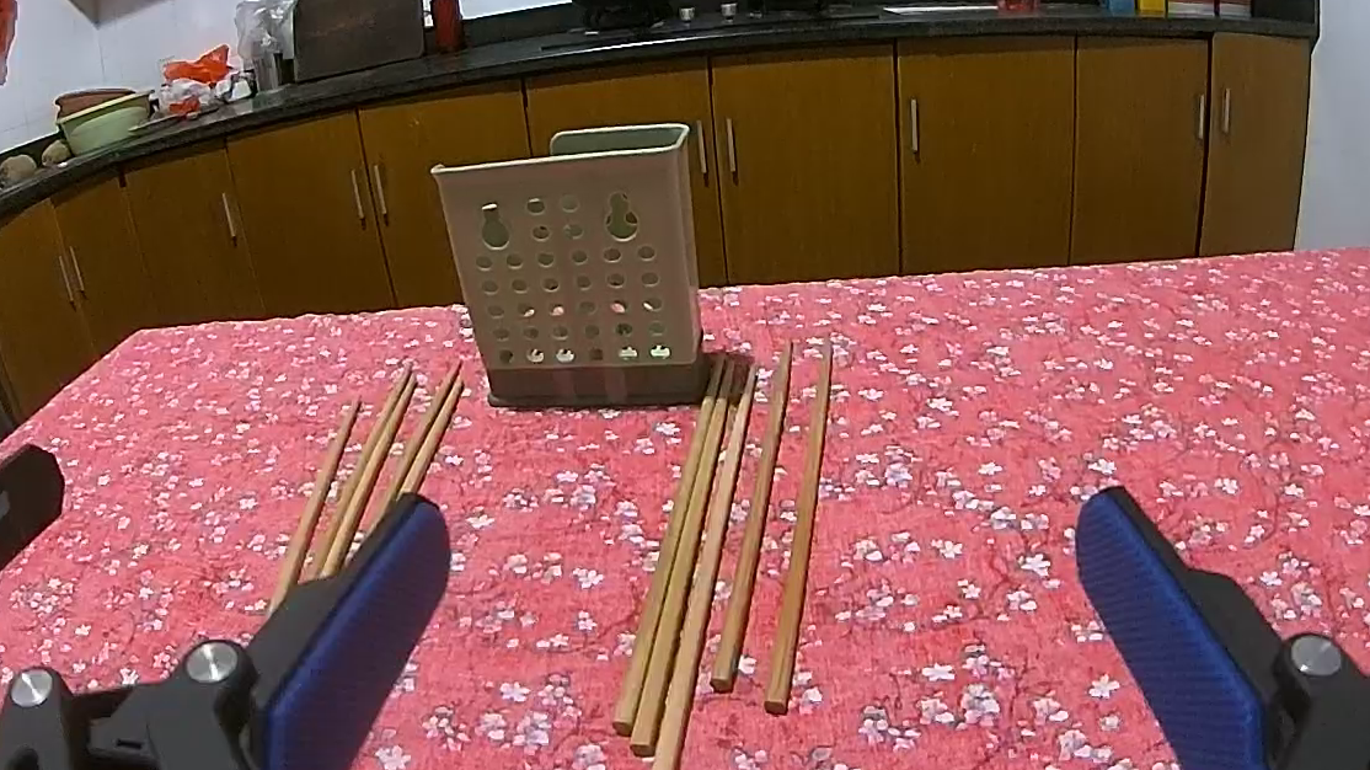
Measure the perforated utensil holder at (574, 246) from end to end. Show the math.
Real size ~ 15.6 cm
Opposite edges: (560, 133), (579, 405)
Apparent size = sqrt((579 - 560)**2 + (405 - 133)**2) = 273 px
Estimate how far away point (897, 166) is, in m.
1.554
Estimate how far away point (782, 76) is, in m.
1.466
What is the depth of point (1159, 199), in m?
1.633
